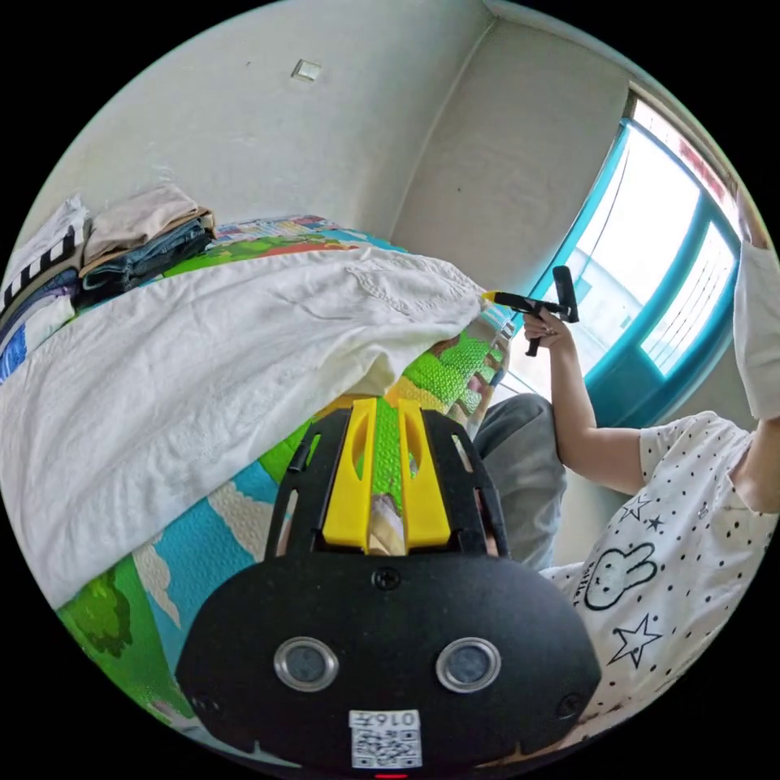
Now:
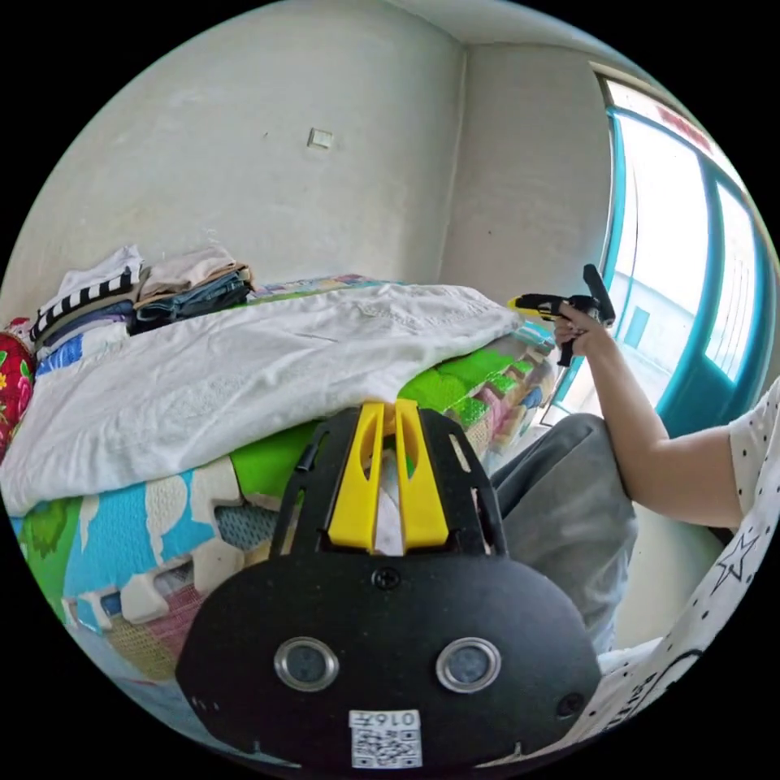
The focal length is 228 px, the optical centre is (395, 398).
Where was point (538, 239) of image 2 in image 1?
[506, 207]
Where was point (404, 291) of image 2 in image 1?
[387, 258]
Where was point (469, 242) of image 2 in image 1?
[435, 194]
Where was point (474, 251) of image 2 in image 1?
[438, 204]
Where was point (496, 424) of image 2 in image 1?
[472, 400]
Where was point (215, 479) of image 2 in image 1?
hidden
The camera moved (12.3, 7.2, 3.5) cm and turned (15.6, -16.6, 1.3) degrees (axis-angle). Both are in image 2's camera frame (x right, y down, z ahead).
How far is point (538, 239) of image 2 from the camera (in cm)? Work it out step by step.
In image 1: (506, 207)
Lens distortion: too large to triangulate
Estimated depth ≈ 131.5 cm
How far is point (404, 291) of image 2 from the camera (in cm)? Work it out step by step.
In image 1: (387, 258)
Lens distortion: too large to triangulate
Estimated depth ≈ 57.1 cm
